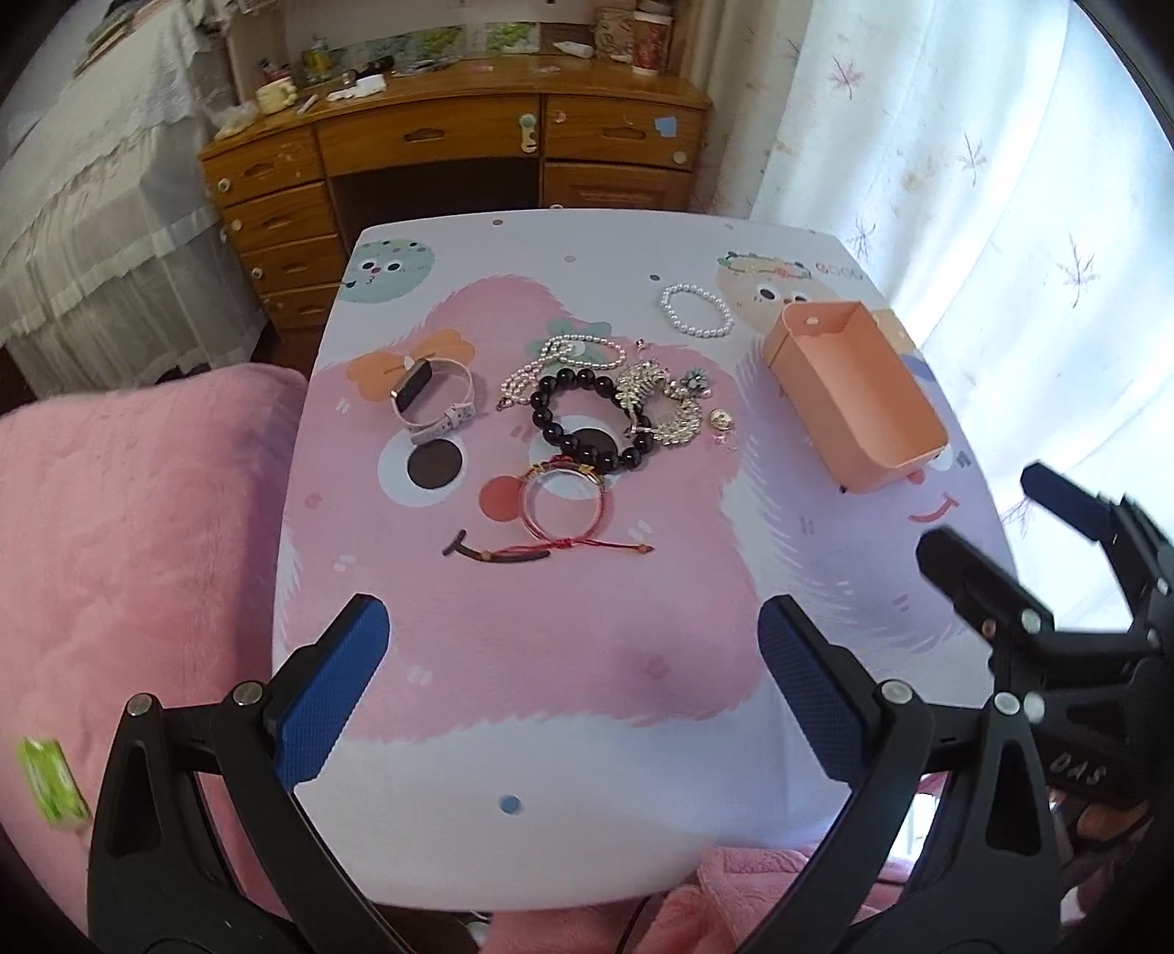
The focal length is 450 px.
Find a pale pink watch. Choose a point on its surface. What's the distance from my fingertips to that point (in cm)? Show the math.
Where the fingertips would meet: at (575, 578), depth ~ 13.1 cm
Pale pink watch: at (422, 372), depth ~ 33.9 cm
Forward = object depth - fingertip depth = 33.9 - 13.1 = 20.8 cm
Right of the fingertips ~ -12.1 cm
Down from the fingertips ~ -10.4 cm
Straight-line distance = sqrt(forward**2 + right**2 + down**2) = sqrt(20.8**2 + (-12.1)**2 + (-10.4)**2) = 26.2 cm
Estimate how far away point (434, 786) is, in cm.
21.2
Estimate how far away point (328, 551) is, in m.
0.281
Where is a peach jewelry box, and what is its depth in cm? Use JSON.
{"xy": [874, 428], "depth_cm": 36.4}
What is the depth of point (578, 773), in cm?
22.4
